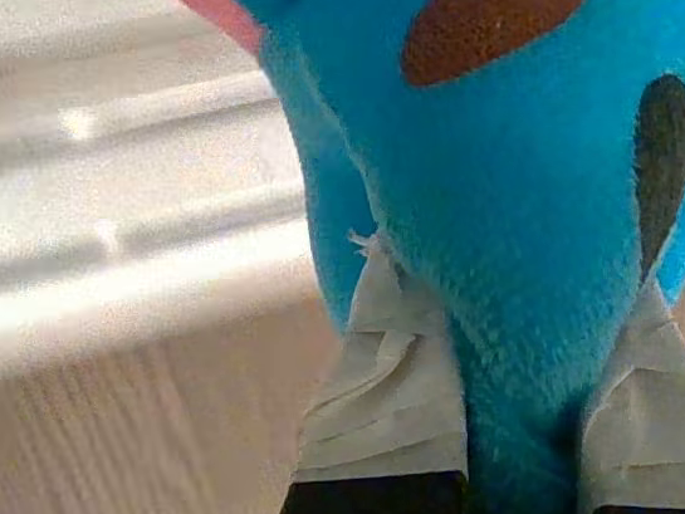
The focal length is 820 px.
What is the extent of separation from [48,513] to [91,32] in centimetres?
21.2

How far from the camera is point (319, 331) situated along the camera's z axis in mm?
388

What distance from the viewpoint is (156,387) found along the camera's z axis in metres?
0.378

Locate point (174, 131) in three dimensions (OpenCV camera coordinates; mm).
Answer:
(-60, -46, 304)

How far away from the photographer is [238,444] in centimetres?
38.7

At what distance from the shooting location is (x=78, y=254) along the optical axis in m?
0.305

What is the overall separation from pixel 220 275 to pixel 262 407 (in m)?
0.095

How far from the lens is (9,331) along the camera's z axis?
0.999 ft

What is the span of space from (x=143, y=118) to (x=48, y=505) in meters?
0.184

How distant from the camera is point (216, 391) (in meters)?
0.383

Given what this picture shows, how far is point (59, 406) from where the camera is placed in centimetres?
37.2

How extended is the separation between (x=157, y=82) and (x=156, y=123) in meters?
0.015

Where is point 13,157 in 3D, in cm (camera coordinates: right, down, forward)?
(-11.3, -3.5, 29.4)

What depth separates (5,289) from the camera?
0.990 ft

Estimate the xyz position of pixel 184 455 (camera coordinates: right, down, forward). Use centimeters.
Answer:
(-7.1, 9.0, 38.3)

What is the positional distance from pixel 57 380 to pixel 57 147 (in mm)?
120

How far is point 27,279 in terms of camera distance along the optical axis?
0.302m
